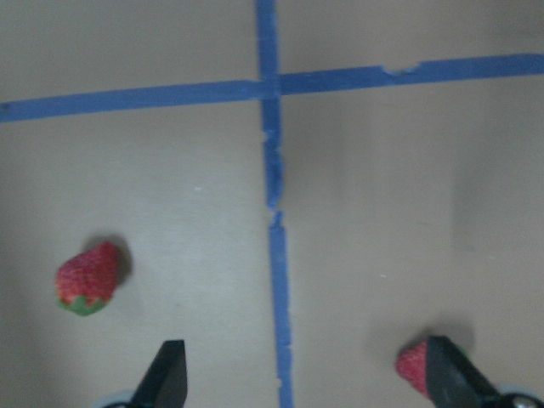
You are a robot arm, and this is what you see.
The gap from the gripper tips to the strawberry @ (x=86, y=280) is around 5 in.
